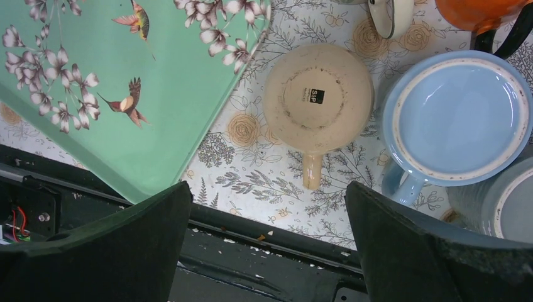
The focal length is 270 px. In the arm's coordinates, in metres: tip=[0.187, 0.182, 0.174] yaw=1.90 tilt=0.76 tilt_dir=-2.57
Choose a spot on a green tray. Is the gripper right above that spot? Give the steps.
Green tray: pixel (156, 61)
Going straight down, the gripper lands at: (302, 148)
Error right in the image ≈ -0.179 m
Error up in the image ≈ 0.104 m
Image right, in the arm's axes = (cos(yaw), sin(yaw)) = (cos(1.90), sin(1.90)) = (-0.323, 0.946)
Image up, in the arm's axes = (-sin(yaw), cos(yaw)) = (-0.946, -0.323)
Move = error right × image right + error up × image up = -0.179 × (-0.323, 0.946) + 0.104 × (-0.946, -0.323) = (-0.041, -0.203) m
New position = tip + move = (0.187, 0.182) + (-0.041, -0.203) = (0.146, -0.021) m
Distance to move = √((-0.041)² + (-0.203)²) = 0.207 m
Lined up (within 0.02 m)? 0.207 ≥ 0.02, so no
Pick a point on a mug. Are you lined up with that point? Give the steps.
Mug: pixel (318, 87)
Going straight down, the gripper lands at: (302, 148)
Error right in the image ≈ 0.022 m
Error up in the image ≈ 0.060 m
Image right, in the arm's axes = (cos(yaw), sin(yaw)) = (cos(1.90), sin(1.90)) = (-0.323, 0.946)
Image up, in the arm's axes = (-sin(yaw), cos(yaw)) = (-0.946, -0.323)
Move = error right × image right + error up × image up = 0.022 × (-0.323, 0.946) + 0.060 × (-0.946, -0.323) = (-0.064, 0.001) m
New position = tip + move = (0.187, 0.182) + (-0.064, 0.001) = (0.123, 0.183) m
Distance to move = √((-0.064)² + 0.001²) = 0.064 m
Lined up (within 0.02 m)? 0.064 ≥ 0.02, so no
